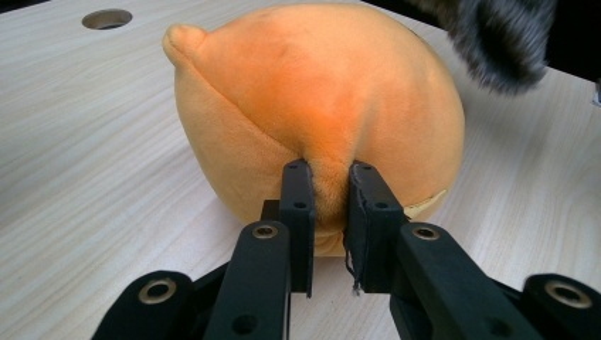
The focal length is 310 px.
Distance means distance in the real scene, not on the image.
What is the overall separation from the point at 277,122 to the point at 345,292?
104 millimetres

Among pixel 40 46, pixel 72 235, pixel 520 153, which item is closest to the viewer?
pixel 72 235

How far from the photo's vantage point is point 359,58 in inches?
4.15

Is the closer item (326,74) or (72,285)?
(326,74)

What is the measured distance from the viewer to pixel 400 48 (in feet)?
0.39

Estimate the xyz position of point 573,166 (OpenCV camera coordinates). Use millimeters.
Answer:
(205, -3, 229)

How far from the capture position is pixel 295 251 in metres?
0.08

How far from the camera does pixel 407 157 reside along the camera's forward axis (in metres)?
0.11

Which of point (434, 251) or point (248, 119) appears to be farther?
point (248, 119)

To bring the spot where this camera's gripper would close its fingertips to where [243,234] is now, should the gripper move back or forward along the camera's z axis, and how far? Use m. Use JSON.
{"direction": "back", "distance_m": 0.044}

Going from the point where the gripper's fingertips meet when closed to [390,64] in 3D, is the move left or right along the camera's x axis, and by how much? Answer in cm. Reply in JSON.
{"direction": "right", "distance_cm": 2.2}

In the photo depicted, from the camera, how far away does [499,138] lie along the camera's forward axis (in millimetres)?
246

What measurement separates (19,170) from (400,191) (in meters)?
0.23

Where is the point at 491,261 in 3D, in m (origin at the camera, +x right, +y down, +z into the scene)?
(0.109, 0.052, 0.175)

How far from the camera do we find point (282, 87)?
9.8cm

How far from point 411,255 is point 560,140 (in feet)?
0.87

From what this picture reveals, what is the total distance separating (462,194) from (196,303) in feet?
0.64

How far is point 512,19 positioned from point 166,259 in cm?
22.7

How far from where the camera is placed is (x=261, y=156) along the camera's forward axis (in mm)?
104

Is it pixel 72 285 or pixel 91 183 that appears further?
pixel 91 183

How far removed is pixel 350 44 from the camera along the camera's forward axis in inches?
4.25

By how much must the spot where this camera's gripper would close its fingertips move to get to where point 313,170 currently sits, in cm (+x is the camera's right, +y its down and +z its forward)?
(-0.5, -0.7, -1.7)

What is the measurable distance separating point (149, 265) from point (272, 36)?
131 millimetres

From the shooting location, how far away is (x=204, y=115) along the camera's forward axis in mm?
110

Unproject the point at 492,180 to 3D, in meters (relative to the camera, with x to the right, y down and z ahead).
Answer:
(0.135, 0.007, 0.216)

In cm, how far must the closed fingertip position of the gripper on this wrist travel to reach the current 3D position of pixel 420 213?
4.1

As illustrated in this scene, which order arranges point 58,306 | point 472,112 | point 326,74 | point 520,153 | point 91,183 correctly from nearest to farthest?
point 326,74
point 58,306
point 91,183
point 520,153
point 472,112
